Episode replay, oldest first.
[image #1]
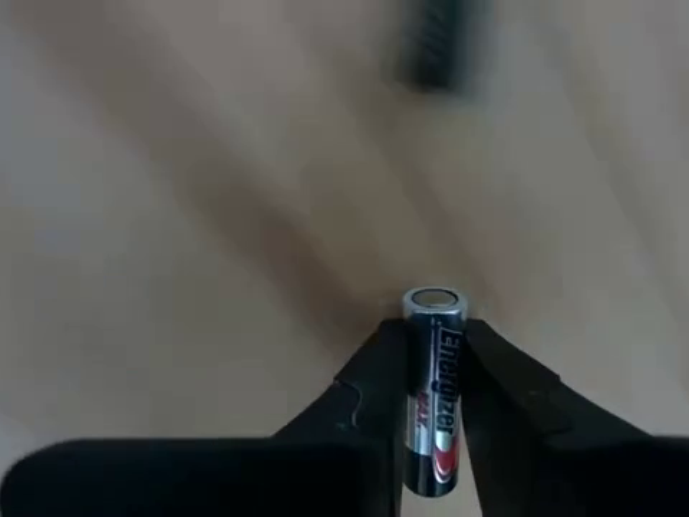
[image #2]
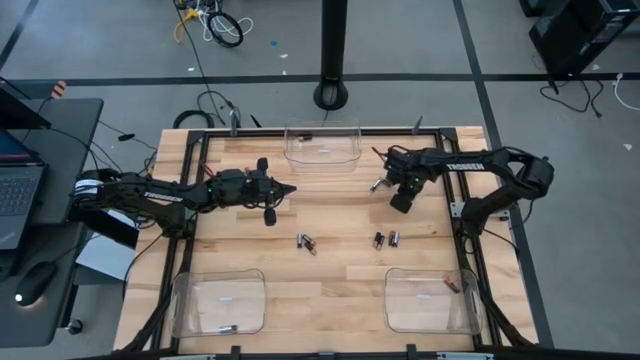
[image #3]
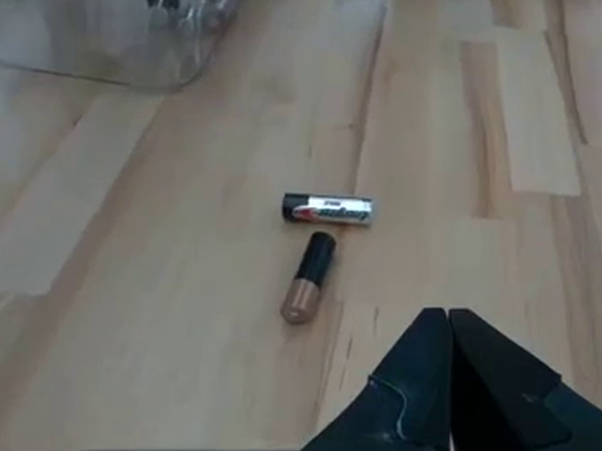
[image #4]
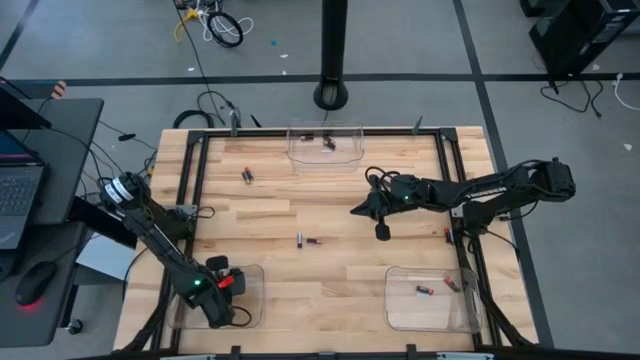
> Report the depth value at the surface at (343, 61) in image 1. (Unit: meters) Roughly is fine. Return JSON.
{"answer_m": 0.10}
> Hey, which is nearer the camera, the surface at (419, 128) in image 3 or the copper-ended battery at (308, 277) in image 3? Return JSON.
{"answer": "copper-ended battery at (308, 277) in image 3"}
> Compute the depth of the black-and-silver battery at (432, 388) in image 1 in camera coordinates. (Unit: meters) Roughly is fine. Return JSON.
{"answer_m": 0.09}
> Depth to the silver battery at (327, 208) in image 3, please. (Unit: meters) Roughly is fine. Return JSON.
{"answer_m": 0.30}
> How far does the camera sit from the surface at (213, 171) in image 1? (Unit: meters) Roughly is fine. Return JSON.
{"answer_m": 0.10}
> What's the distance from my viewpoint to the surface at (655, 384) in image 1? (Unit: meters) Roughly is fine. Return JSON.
{"answer_m": 0.11}
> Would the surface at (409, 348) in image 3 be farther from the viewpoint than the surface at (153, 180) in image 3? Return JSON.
{"answer": false}
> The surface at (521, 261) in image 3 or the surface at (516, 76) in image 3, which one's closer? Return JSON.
{"answer": "surface at (521, 261) in image 3"}
